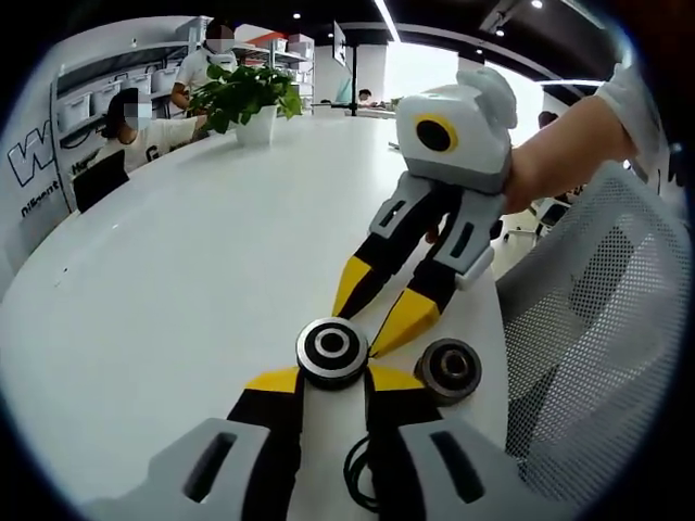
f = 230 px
1. I want to know how far the point at x=303, y=135 is from the camera. Roughly is fine.
727mm.
2. What's the distance from my viewpoint to the point at x=203, y=176? Roughly is fine.
412mm.
3. Of the point at x=192, y=212 and the point at x=226, y=431, which is a longer way from the camera?
The point at x=192, y=212.
4. Find the depth of the point at x=380, y=123. Roughly is fine.
1162mm.
5. Estimate the distance between the camera and the point at x=522, y=337. Roughly is fine.
158mm.
6. From where this photo was taken, how far away is the point at x=324, y=124? Roughly is fine.
996mm.
7. What's the length of the vector from the point at x=303, y=135 to the point at x=192, y=212? Roughly is fine.
593mm.
